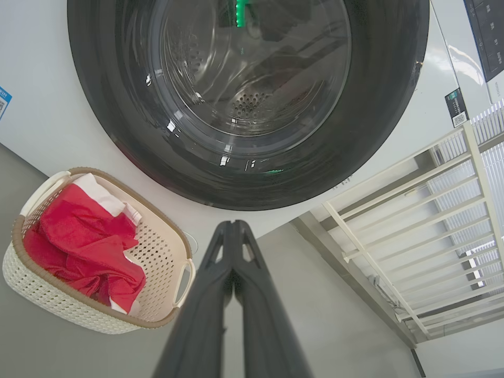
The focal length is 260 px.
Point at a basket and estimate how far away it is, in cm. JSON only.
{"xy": [163, 253], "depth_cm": 59.6}
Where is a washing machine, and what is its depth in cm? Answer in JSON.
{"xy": [242, 103], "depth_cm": 44.9}
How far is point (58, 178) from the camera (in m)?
0.398
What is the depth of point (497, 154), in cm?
151.6
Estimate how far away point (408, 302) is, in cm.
242.4
